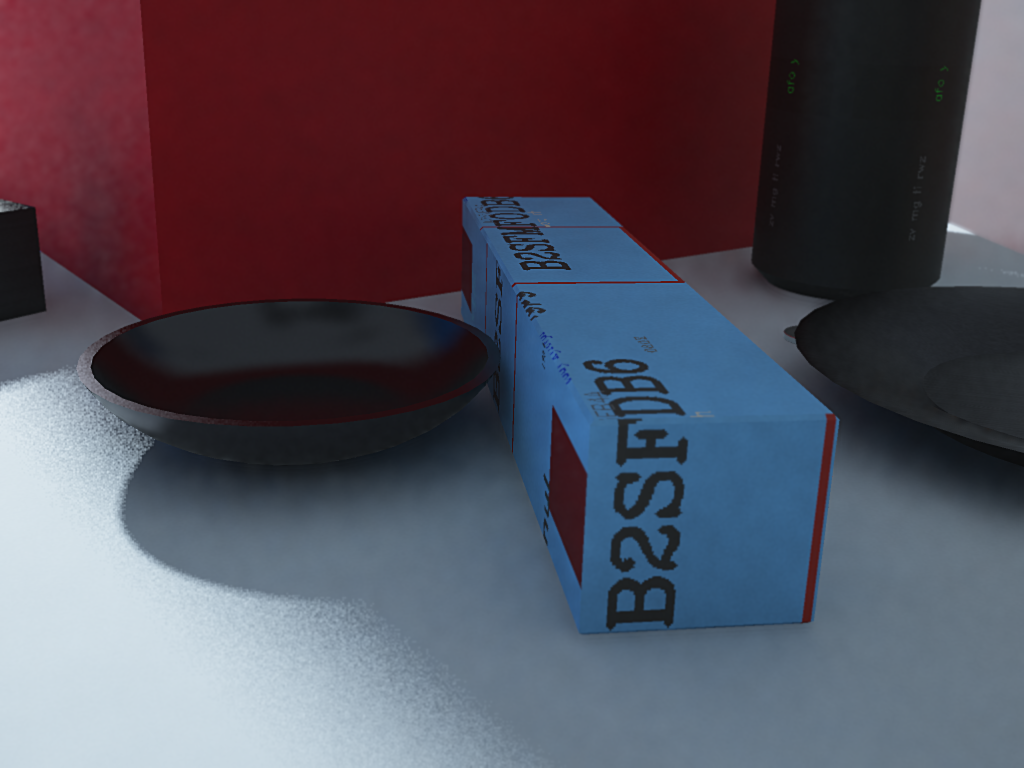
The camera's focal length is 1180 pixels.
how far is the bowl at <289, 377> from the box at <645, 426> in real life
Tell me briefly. Around 0.145 m.
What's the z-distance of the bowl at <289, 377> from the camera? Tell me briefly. Roughly 0.308 m.
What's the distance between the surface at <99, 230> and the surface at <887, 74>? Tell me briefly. roughly 0.263 m
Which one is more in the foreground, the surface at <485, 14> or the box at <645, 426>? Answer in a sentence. The box at <645, 426> is nearer.
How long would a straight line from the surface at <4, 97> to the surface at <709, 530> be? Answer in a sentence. My estimate is 0.374 m.
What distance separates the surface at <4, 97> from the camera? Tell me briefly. 0.457 m or so.
